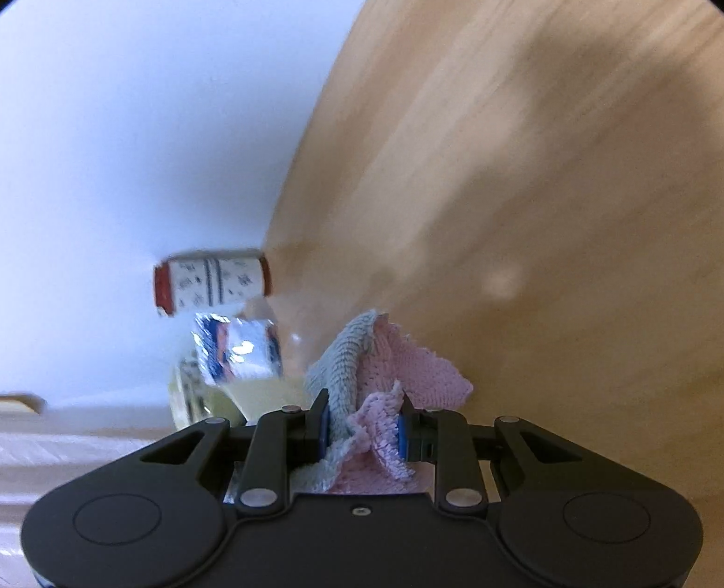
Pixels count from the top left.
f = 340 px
Tell me the distance from the viewpoint to the spot at (493, 201). -> 16.8 cm
If I'm looking through this camera, how far away is the spot at (288, 366)? -> 51.3 cm
please estimate depth for the spot at (231, 227) -> 48.5 cm
Distance of the spot at (123, 336) from the lens? -> 64.1 cm
Next: the spot at (459, 202) or the spot at (617, 309), which is closer to the camera? -> the spot at (617, 309)
